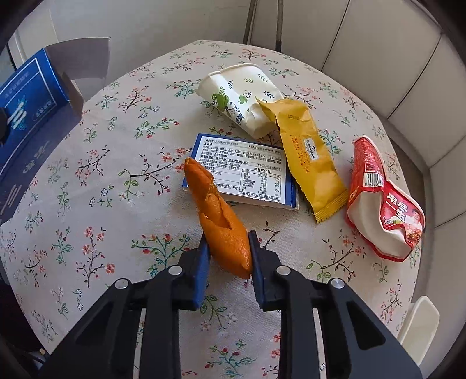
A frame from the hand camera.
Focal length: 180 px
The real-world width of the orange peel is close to 0.023 m.
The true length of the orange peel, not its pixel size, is 0.073 m.
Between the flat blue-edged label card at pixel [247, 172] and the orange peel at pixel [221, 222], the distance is 0.058 m.
